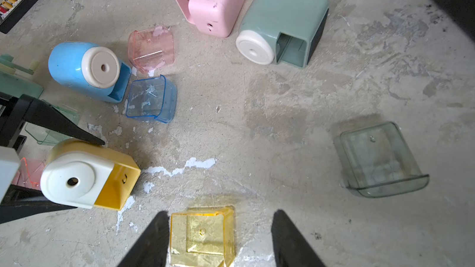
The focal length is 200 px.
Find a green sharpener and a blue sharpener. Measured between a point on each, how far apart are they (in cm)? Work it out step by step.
Green sharpener: at (283, 23), depth ~ 20.1 cm
Blue sharpener: at (74, 70), depth ~ 23.8 cm
Gap in the image plane ~ 24.0 cm
Depth gap = 23.8 - 20.1 = 3.7 cm
Straight-line distance = sqrt(gap in the image plane**2 + depth gap**2) = sqrt(24.0**2 + 3.7**2) = 24.3 cm
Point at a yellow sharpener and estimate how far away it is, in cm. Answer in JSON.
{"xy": [68, 174], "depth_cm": 18.3}
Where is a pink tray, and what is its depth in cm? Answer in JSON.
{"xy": [151, 50], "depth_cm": 32.0}
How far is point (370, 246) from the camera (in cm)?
17.8
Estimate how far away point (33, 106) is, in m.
0.188
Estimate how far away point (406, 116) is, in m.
0.199
